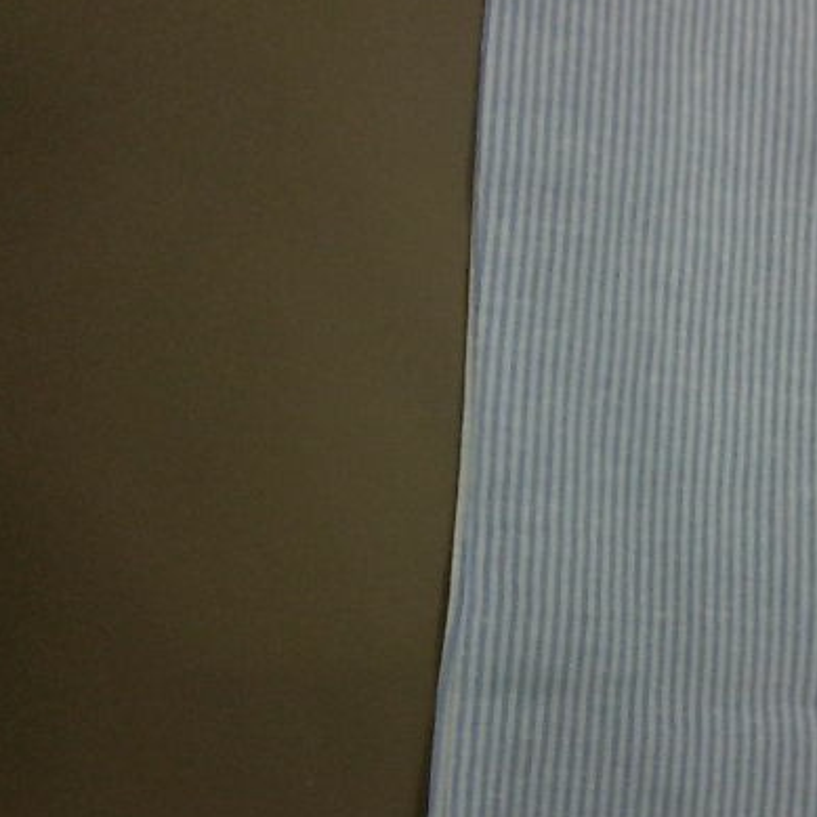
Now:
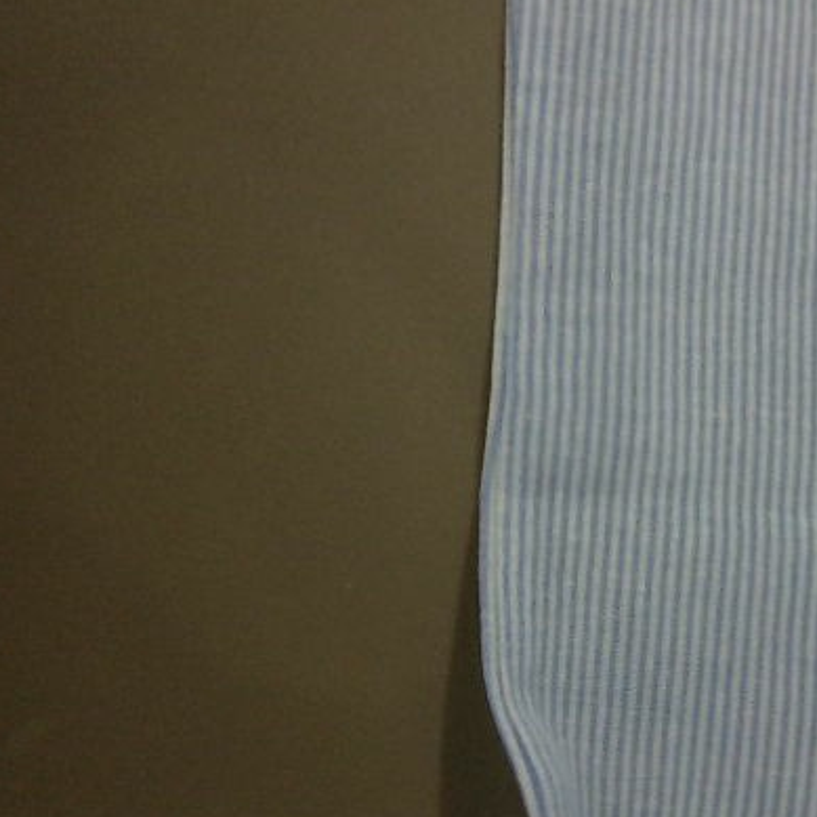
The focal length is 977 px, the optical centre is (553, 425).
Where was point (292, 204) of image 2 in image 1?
[267, 419]
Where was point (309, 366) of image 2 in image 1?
[277, 573]
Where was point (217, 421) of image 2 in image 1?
[187, 626]
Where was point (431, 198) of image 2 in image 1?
[397, 412]
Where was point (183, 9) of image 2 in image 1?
[172, 238]
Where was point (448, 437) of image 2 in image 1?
[407, 640]
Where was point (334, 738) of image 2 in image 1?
out of view
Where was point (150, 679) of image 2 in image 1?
out of view
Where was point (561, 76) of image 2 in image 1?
[522, 298]
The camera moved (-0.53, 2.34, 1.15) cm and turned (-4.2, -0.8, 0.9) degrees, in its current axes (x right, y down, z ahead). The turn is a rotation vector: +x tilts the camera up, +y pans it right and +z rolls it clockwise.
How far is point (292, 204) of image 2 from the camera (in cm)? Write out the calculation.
Same point in image 1: (267, 419)
Lens distortion: small
Without the rotation = (267, 419) rotated by (4.2, 0.8, -0.9) degrees = (280, 352)
Disparity in y = 352 - 204 = 148 px
Pixels from centre = 352 - 425 = -73 px
Depth = (focal length * move down - pixels from centre * move ahead) / disparity = (977 * 2.34 - (-73) * 1.15) / 148 = (2286.18 - (-83.95)) / 148 = 2370.13 / 148 = 16.0 cm
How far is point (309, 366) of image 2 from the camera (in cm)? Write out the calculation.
Same point in image 1: (277, 573)
Lens distortion: small
Without the rotation = (277, 573) rotated by (4.2, 0.8, -0.9) degrees = (296, 504)
Disparity in y = 504 - 366 = 138 px
Pixels from centre = 504 - 425 = 79 px
Depth = (focal length * move down - pixels from centre * move ahead) / disparity = (977 * 2.34 - 79 * 1.15) / 138 = (2286.18 - 90.85) / 138 = 2195.33 / 138 = 15.9 cm
